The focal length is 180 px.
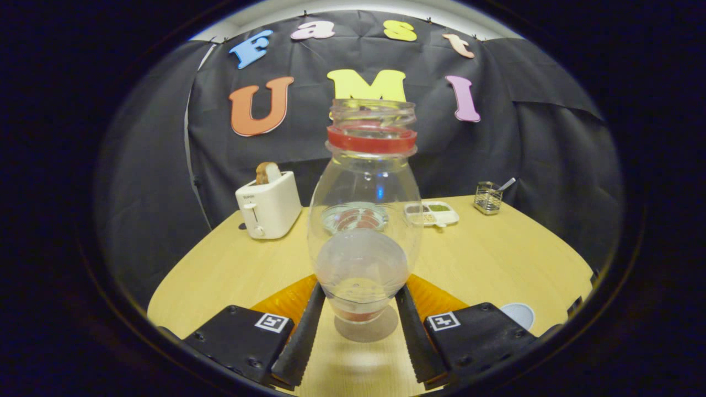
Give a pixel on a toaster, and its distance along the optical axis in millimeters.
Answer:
[268,205], 409 millimeters

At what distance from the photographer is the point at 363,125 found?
0.066m

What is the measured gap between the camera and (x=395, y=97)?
61.3 centimetres

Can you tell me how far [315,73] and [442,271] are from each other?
0.903 meters

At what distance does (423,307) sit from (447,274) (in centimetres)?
25.0

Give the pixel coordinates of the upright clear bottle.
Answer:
(364, 220)

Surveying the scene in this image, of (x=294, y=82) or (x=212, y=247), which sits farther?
(x=294, y=82)

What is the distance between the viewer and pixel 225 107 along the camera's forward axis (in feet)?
1.751

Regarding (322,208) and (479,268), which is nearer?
(322,208)

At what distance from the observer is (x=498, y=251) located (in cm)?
30.8

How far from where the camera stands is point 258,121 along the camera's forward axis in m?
0.591

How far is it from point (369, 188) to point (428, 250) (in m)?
0.350

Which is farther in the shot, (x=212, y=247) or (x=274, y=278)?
(x=212, y=247)

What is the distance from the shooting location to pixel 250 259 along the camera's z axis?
1.141 feet

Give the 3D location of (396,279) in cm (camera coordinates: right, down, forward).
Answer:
(2.3, 5.4, 9.6)

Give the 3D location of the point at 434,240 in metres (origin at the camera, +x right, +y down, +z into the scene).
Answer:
(0.187, 0.110, 0.395)

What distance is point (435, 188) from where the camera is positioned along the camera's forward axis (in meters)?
0.742

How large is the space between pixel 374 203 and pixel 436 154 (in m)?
0.731

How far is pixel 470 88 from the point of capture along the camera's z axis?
573mm
